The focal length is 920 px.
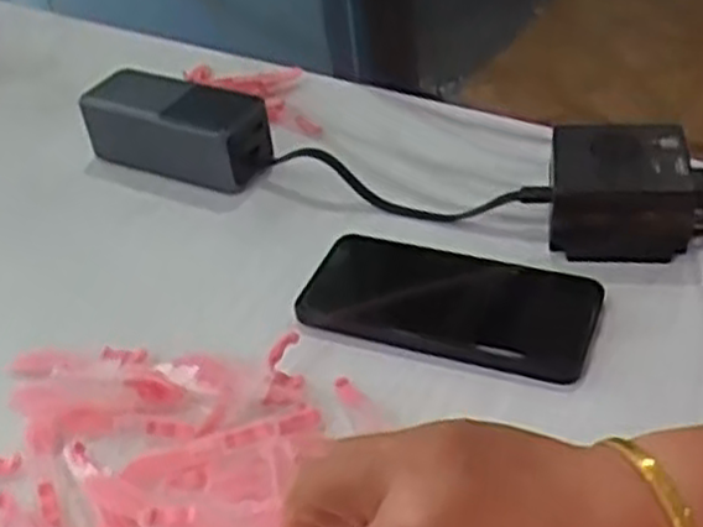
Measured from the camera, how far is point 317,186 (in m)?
0.598

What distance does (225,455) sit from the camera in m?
0.424

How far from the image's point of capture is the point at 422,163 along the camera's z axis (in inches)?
28.69

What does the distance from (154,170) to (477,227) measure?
232 mm

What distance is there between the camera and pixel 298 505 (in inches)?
11.40

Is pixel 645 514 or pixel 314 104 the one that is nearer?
pixel 645 514

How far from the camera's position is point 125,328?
1.759 feet

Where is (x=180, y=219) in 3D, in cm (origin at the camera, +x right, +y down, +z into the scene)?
(-11.0, -2.8, 59.3)

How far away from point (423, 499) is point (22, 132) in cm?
55.0

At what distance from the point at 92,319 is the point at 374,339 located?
171 mm

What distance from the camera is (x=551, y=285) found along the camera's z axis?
1.679 ft

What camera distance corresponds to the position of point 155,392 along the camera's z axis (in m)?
0.470

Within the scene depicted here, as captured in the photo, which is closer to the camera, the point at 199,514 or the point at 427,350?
the point at 199,514

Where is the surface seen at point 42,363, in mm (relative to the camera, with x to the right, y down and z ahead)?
(-166, 53, 496)

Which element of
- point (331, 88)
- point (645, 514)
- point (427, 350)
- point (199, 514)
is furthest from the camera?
point (331, 88)

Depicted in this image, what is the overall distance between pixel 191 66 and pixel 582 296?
39.0cm

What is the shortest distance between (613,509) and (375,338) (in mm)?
228

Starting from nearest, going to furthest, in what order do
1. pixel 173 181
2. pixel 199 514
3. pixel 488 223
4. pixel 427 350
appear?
pixel 199 514 → pixel 427 350 → pixel 488 223 → pixel 173 181

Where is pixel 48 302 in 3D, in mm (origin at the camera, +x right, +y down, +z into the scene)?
(-180, 23, 550)

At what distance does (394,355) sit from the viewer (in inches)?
19.10

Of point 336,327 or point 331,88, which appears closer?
point 336,327

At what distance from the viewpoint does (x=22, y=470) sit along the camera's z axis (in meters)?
0.446

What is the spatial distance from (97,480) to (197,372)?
0.238ft
